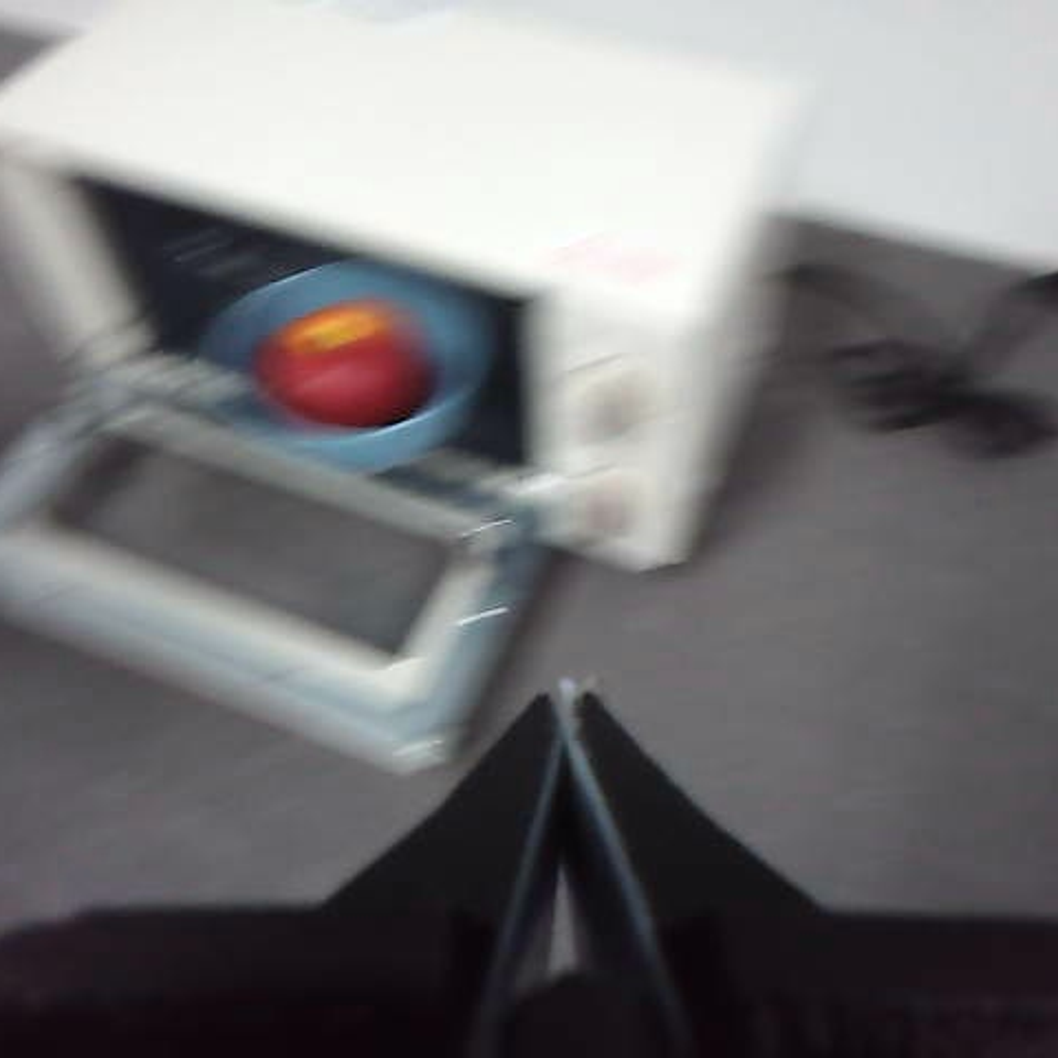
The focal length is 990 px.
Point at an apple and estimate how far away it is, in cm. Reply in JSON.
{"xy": [342, 364], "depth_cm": 45.5}
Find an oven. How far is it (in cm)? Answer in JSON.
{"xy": [505, 201], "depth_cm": 43.9}
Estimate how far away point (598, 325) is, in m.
0.412
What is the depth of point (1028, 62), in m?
0.652
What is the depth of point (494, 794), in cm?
9.8
